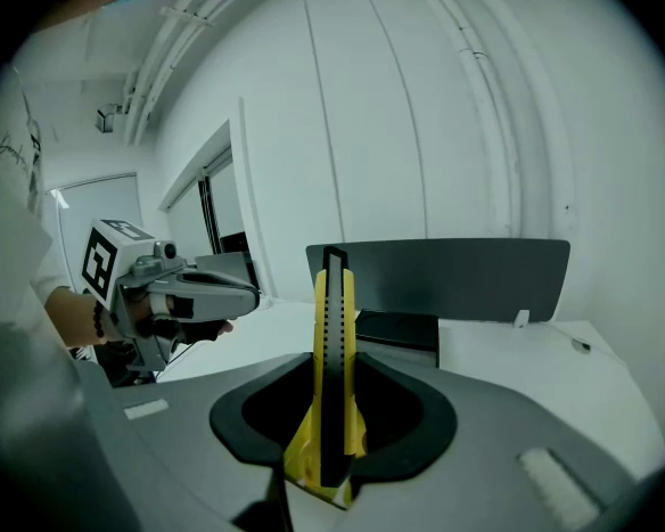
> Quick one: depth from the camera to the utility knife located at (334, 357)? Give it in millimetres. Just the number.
111
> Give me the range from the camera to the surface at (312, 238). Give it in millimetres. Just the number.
722
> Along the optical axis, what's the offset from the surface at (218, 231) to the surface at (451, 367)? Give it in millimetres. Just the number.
-1061
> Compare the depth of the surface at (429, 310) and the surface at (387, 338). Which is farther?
surface at (429, 310)
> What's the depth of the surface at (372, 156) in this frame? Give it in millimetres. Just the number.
520
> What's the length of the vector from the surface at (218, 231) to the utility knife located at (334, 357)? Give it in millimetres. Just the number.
1660
